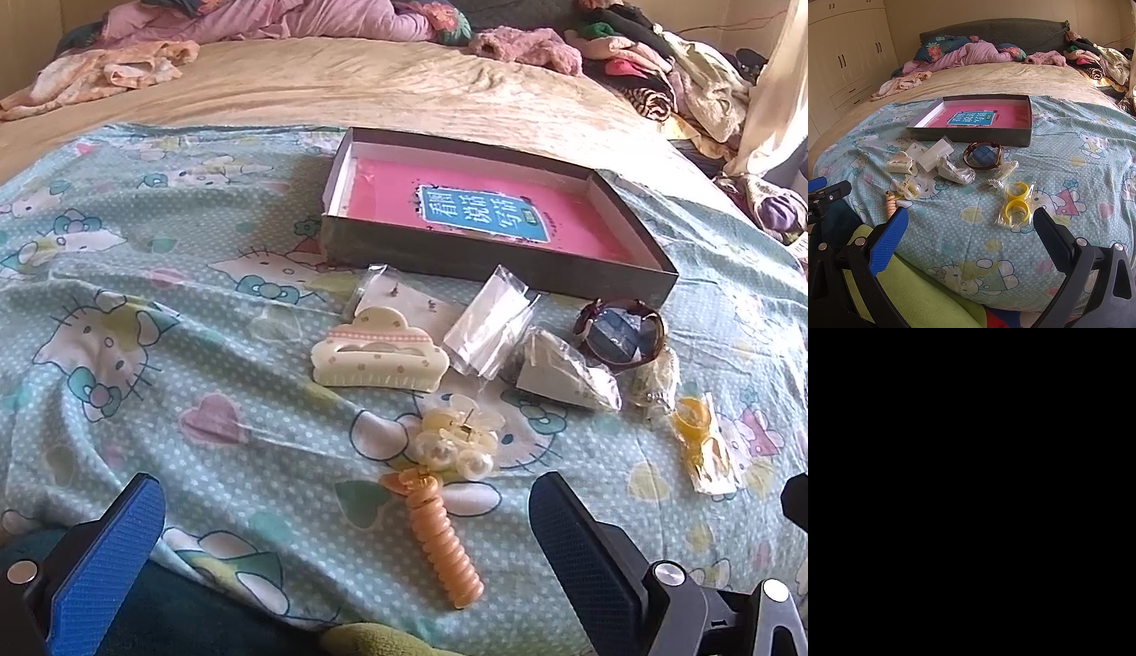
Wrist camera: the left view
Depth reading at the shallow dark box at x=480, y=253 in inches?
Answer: 12.5
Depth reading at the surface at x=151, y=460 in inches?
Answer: 7.9
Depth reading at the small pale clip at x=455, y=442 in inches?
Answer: 8.4
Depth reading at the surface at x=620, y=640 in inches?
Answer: 2.4
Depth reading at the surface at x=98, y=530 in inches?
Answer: 2.7
